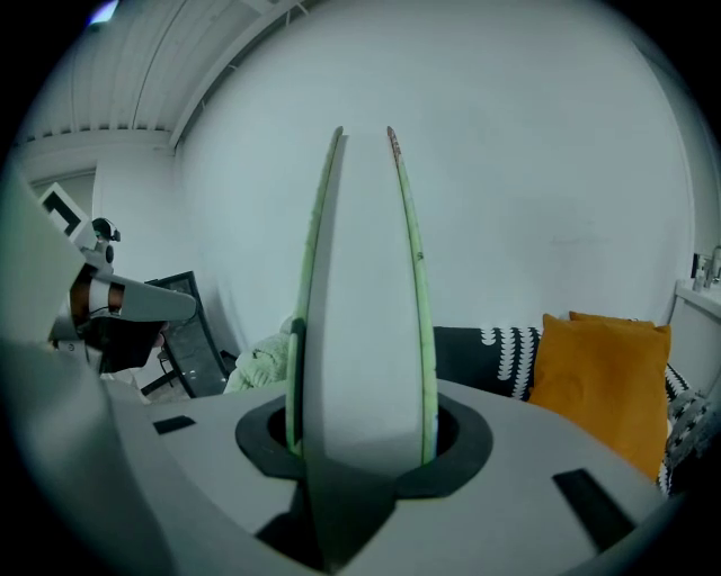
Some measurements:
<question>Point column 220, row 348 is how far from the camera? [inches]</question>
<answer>I'd estimate 64.8 in.</answer>
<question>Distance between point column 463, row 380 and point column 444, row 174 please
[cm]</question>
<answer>Around 69.7 cm.</answer>
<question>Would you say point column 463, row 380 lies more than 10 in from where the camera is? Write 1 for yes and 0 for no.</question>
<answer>1</answer>
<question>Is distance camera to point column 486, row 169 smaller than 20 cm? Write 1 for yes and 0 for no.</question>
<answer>0</answer>
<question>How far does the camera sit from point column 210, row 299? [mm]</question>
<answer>The depth is 1404 mm.</answer>
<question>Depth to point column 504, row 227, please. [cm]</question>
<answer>I'd say 42.9 cm.</answer>
